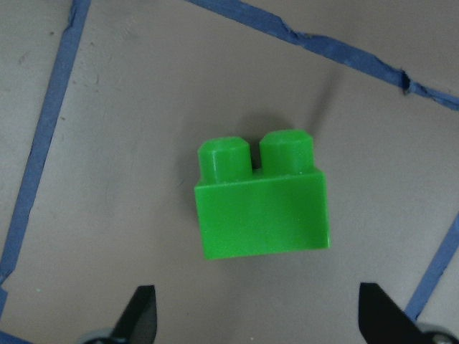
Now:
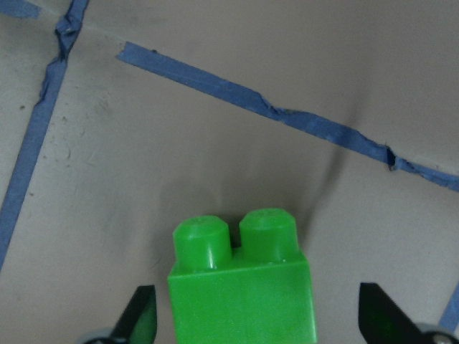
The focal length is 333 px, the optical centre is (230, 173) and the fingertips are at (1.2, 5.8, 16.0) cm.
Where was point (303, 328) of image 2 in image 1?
[317, 234]
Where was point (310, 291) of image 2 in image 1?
[326, 200]
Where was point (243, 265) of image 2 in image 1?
[262, 177]
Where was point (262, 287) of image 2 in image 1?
[281, 197]
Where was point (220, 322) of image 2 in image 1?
[242, 228]
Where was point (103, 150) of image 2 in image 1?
[130, 75]
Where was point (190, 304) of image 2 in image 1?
[214, 211]
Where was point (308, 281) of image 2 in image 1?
[324, 191]
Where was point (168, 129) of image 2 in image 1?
[191, 54]
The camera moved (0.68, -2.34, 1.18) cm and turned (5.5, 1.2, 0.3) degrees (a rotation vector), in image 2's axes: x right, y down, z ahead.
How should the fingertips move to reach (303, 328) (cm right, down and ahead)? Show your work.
In image 1: (317, 234)
Lens distortion: small
Without the rotation = (317, 234) rotated by (-5.5, -1.2, -0.3) degrees = (312, 267)
Shift in y = 267 - 328 = -61 px
Pixels from centre = 267 - 173 = 94 px
Depth = (focal length · move down - pixels from centre · move ahead) / shift = (333 · (-2.34) - 94 · 1.18) / (-61) = (-779.22 - 110.92) / (-61) = -890.14 / (-61) = 14.6 cm
Right of the camera = (x - centre x) · depth / focal length = (303 - 230) · 14.6 / 333 = 3.2 cm
Down from the camera = (y - centre y) · depth / focal length = (328 - 173) · 14.6 / 333 = 6.8 cm
Offset = (right, down, depth) - fingertips = (3.2, 6.8, 14.6) - (1.2, 5.8, 16.0) = (2.0, 1.0, -1.4) cm
Between the fingers? yes
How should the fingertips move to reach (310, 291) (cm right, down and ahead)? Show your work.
In image 1: (326, 200)
Lens distortion: small
Without the rotation = (326, 200) rotated by (-5.5, -1.2, -0.3) degrees = (320, 232)
Shift in y = 232 - 291 = -59 px
Pixels from centre = 232 - 173 = 59 px
Depth = (focal length · move down - pixels from centre · move ahead) / shift = (333 · (-2.34) - 59 · 1.18) / (-59) = (-779.22 - 69.62) / (-59) = -848.84 / (-59) = 14.4 cm
Right of the camera = (x - centre x) · depth / focal length = (310 - 230) · 14.4 / 333 = 3.5 cm
Down from the camera = (y - centre y) · depth / focal length = (291 - 173) · 14.4 / 333 = 5.1 cm
Offset = (right, down, depth) - fingertips = (3.5, 5.1, 14.4) - (1.2, 5.8, 16.0) = (2.3, -0.7, -1.6) cm
Between the fingers? maybe
